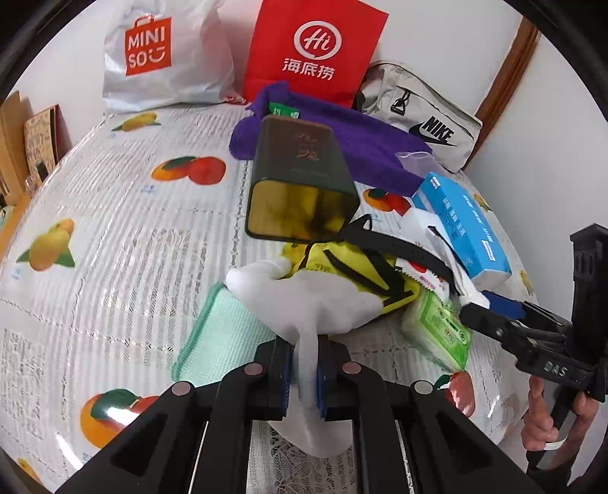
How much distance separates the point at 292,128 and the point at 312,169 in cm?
6.9

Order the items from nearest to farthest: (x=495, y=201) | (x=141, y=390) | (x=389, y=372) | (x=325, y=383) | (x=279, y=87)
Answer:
(x=325, y=383), (x=141, y=390), (x=389, y=372), (x=279, y=87), (x=495, y=201)

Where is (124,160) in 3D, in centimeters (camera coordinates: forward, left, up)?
(20.1, 21.2, 12.4)

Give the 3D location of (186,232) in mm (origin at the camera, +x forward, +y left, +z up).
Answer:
(175, 94, 26)

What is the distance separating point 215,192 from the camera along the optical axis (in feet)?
0.68

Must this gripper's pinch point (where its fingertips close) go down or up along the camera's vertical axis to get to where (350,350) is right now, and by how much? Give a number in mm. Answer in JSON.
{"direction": "down", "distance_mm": 28}

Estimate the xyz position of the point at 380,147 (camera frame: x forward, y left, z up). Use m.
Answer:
(0.371, -0.148, 0.214)

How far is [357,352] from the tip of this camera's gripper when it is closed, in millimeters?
59

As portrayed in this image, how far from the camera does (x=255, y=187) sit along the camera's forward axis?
0.15 meters

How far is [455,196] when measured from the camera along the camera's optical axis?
241 millimetres

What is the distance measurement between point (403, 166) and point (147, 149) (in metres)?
0.39

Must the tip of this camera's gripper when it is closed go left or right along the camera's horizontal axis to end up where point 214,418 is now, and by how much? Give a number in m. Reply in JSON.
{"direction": "left", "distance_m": 0.024}

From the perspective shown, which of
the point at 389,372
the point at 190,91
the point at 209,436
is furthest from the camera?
the point at 190,91

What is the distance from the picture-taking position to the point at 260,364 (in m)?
0.08

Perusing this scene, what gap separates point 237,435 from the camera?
4.7 centimetres

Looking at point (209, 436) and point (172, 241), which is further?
point (172, 241)

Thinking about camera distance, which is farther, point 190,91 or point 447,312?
point 190,91

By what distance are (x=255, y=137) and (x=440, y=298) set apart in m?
0.25

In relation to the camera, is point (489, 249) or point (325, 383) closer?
point (325, 383)

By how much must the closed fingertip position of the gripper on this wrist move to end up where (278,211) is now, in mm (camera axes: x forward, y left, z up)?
(38, 16, 74)

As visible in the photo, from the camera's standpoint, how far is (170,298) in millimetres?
143

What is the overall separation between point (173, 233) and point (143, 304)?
0.06 meters

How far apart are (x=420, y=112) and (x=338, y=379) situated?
532mm

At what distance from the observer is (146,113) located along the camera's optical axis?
267 mm

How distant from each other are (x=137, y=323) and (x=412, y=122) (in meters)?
0.56

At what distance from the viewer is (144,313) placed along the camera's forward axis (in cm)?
13.0

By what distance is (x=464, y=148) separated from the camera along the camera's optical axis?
429 mm
